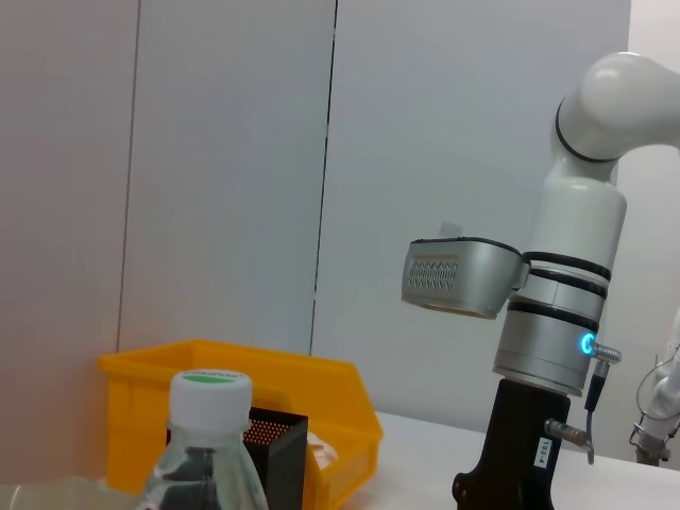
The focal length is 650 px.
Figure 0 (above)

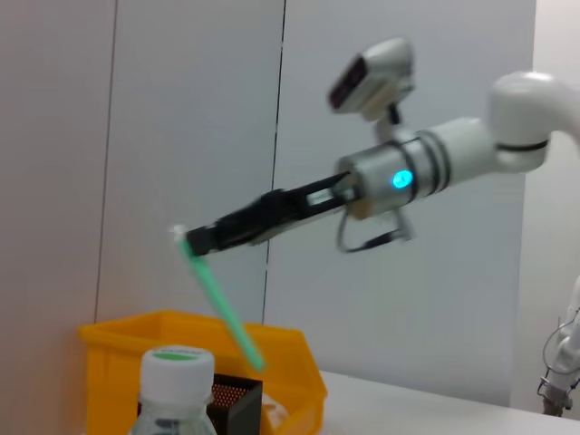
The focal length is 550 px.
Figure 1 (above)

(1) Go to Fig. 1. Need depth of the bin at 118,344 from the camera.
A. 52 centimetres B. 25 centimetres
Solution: A. 52 centimetres
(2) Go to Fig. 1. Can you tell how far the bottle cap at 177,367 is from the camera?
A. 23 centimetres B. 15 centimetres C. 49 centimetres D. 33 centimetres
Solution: A. 23 centimetres
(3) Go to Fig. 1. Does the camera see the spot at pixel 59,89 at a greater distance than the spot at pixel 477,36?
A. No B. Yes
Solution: A. No
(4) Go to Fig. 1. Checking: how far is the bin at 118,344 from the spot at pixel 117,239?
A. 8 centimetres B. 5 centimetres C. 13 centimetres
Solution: C. 13 centimetres
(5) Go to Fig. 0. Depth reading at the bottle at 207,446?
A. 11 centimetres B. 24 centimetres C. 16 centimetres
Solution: B. 24 centimetres
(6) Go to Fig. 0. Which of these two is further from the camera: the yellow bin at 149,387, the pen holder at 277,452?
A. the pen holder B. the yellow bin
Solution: B. the yellow bin
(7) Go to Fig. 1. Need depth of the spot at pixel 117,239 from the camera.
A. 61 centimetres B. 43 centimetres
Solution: A. 61 centimetres
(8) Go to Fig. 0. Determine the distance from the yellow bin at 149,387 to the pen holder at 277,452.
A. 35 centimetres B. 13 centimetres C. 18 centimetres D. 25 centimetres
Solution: C. 18 centimetres
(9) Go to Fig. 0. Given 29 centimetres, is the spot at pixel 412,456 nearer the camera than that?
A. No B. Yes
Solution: A. No
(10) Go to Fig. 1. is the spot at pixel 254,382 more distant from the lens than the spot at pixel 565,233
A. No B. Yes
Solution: A. No
